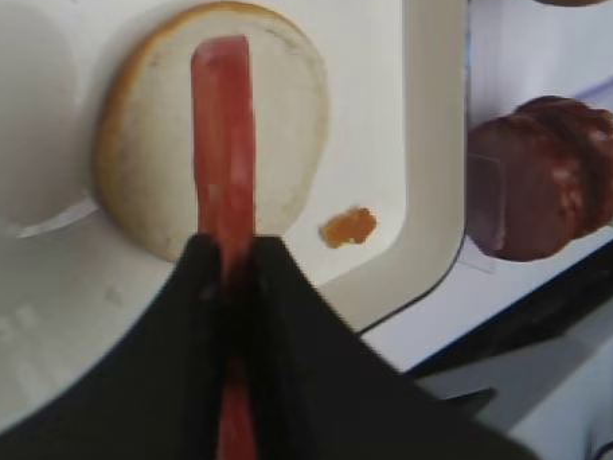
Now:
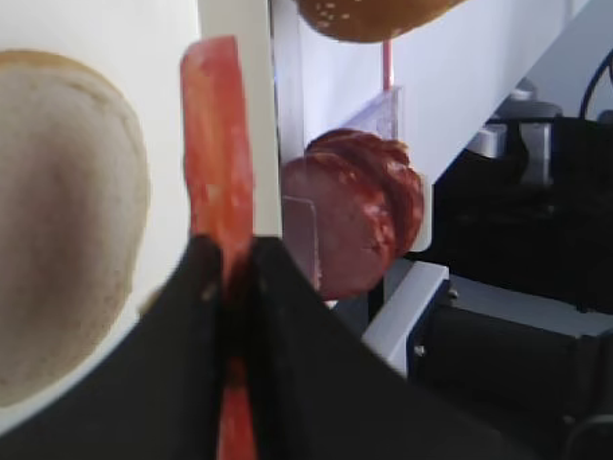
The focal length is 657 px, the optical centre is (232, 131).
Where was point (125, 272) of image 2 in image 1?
[302, 189]
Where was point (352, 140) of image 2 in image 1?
[556, 106]
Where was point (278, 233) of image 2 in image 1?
[462, 185]
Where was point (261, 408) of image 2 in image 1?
on the gripper
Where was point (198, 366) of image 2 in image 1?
on the gripper
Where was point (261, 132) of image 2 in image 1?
[451, 88]
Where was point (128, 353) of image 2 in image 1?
on the gripper
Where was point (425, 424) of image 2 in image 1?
on the gripper
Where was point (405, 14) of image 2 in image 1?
out of view
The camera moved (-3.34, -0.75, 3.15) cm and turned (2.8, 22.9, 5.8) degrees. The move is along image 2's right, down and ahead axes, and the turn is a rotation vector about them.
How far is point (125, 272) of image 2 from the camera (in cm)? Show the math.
In image 1: (302, 189)
Lens distortion: small
With the camera's turn undone = (302, 189) rotated by (-2.8, -22.9, -5.8) degrees = (41, 231)
Parallax in x = 41 - 125 = -84 px
Pixels from centre = 41 - 232 = -191 px
Depth = (focal length × move right - pixels from centre × move ahead) / parallax = (657 × (-3.34) - (-191) × 3.15) / (-84) = (-2194.38 - (-601.65)) / (-84) = -1592.73 / (-84) = 19.0 cm
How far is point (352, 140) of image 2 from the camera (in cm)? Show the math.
In image 1: (556, 106)
Lens distortion: small
With the camera's turn undone = (556, 106) rotated by (-2.8, -22.9, -5.8) degrees = (268, 123)
Parallax in x = 268 - 352 = -84 px
Pixels from centre = 268 - 232 = 36 px
Depth = (focal length × move right - pixels from centre × move ahead) / parallax = (657 × (-3.34) - 36 × 3.15) / (-84) = (-2194.38 - 113.4) / (-84) = -2307.78 / (-84) = 27.5 cm
